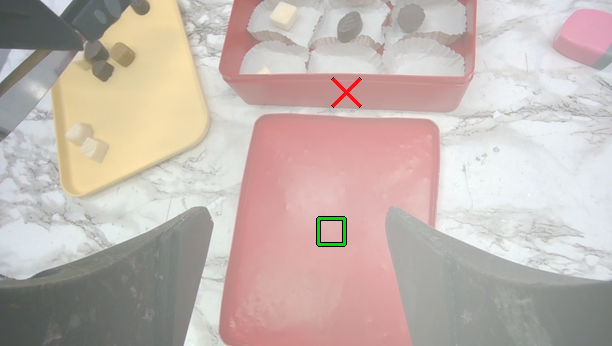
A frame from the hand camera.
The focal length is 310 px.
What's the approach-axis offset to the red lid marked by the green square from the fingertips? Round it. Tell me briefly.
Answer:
I'd say 0.08m.
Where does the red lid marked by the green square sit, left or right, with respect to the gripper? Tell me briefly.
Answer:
I'd say right.
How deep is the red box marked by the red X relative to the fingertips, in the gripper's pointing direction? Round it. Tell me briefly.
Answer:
The red box marked by the red X: 0.18m.
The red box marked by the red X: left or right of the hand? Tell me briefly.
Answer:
My answer: right.
